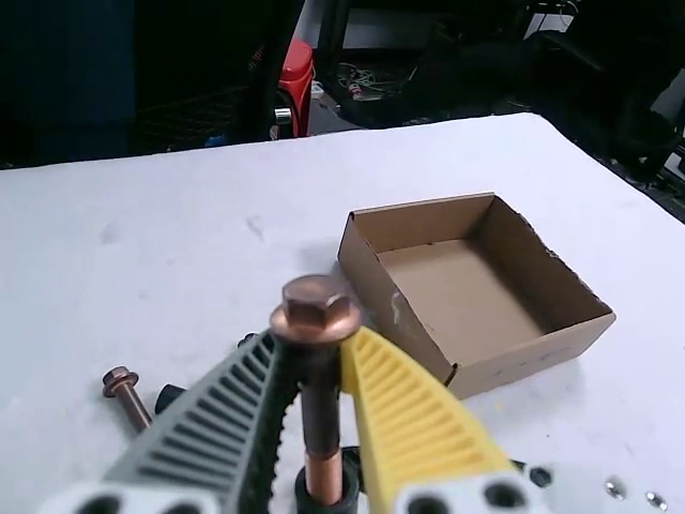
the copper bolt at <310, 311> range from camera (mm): 113
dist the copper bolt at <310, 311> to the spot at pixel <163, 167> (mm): 387
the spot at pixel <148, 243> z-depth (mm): 380
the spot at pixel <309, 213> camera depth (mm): 446
